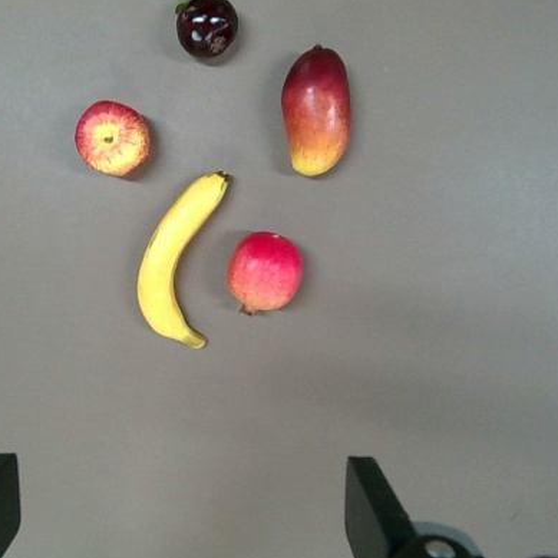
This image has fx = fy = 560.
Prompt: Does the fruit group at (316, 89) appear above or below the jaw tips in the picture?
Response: Above.

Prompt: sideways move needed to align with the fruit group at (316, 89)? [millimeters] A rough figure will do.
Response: Right 103 millimetres.

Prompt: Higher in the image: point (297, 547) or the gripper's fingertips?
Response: The gripper's fingertips.

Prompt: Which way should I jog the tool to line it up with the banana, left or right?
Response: Left.

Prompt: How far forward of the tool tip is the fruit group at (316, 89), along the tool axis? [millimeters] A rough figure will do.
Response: 380 millimetres.

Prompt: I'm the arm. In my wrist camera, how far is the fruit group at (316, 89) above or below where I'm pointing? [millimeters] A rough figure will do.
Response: Up 206 millimetres.

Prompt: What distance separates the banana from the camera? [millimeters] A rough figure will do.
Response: 591 millimetres.

